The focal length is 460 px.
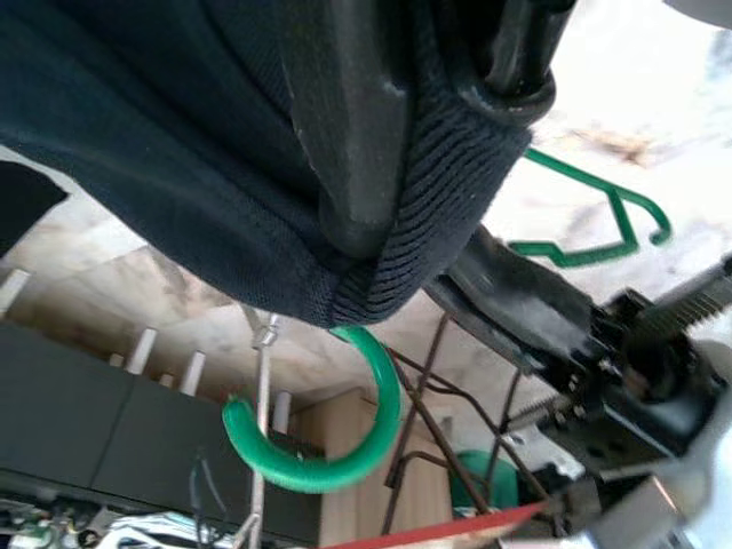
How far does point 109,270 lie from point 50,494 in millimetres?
551

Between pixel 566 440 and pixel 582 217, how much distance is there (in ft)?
3.314

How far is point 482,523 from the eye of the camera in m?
0.691

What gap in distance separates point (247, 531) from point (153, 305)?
74.6 cm

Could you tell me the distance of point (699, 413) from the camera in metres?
0.191

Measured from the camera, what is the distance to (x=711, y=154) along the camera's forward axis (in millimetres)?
993

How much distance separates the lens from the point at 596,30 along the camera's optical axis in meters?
0.813

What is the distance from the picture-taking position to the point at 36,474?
1.004m

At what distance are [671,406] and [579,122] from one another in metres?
0.889

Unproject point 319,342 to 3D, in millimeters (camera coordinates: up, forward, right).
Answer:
(-192, 1463, -147)

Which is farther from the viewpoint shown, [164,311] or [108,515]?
[164,311]

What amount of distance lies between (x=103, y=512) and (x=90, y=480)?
100 mm

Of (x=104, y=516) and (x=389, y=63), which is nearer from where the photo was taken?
(x=389, y=63)

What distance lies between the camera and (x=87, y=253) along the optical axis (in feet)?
3.836

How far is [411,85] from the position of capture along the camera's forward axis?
7.4 cm

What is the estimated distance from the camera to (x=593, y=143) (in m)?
0.964

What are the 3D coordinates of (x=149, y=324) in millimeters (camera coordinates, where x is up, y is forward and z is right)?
(-128, 1395, -665)

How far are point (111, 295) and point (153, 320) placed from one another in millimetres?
143

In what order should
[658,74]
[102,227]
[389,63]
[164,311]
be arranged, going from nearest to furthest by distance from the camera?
[389,63] → [658,74] → [102,227] → [164,311]

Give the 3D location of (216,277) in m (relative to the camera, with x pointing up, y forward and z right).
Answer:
(0.001, 0.117, -0.038)

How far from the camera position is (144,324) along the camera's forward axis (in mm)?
1396

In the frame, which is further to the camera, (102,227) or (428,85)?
(102,227)

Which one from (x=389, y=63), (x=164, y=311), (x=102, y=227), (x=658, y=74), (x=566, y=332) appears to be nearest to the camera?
(x=389, y=63)
